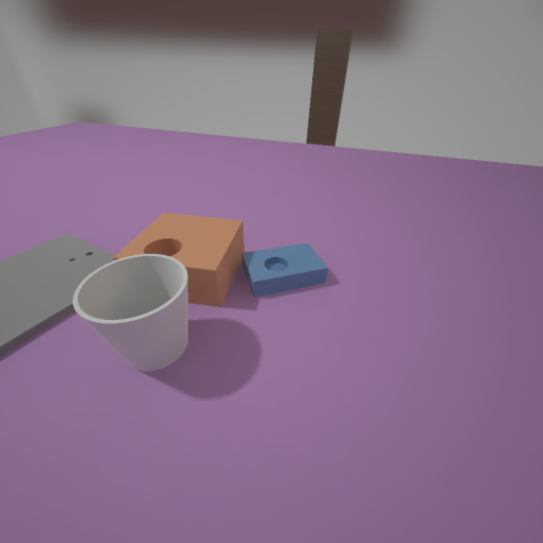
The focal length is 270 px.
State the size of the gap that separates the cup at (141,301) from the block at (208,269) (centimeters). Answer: roughly 2.1 centimeters
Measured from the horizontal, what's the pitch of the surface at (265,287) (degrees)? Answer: roughly 90°
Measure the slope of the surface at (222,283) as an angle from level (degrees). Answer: roughly 90°
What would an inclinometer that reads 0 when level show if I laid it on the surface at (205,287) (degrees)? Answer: roughly 90°
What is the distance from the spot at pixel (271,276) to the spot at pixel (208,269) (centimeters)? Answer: roughly 7.3 centimeters
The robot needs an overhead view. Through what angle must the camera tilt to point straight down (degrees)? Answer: roughly 52°
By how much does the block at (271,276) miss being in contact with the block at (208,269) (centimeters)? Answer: roughly 0.5 centimeters
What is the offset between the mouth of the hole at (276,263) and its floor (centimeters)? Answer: roughly 0.9 centimeters
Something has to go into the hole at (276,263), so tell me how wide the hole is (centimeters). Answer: roughly 2.9 centimeters
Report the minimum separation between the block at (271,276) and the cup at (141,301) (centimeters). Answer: roughly 7.7 centimeters
